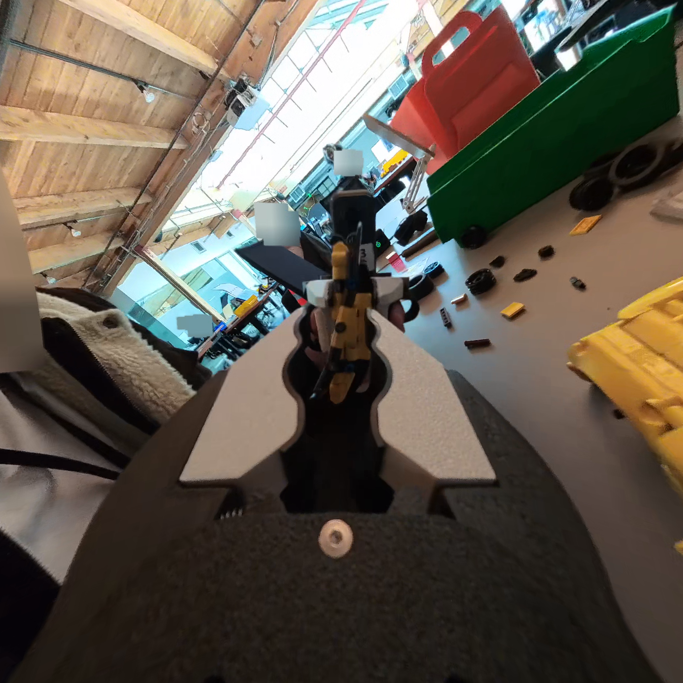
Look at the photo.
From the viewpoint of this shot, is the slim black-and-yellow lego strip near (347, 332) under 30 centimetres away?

yes

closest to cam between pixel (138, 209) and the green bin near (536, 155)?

The green bin near (536, 155) is closer to the camera.

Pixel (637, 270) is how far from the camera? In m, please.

Close to 0.219 metres.

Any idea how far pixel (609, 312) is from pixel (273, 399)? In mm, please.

~252 millimetres

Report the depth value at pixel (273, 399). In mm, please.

Roughly 83 millimetres from the viewpoint.

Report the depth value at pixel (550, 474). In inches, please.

Estimated at 2.5 inches.

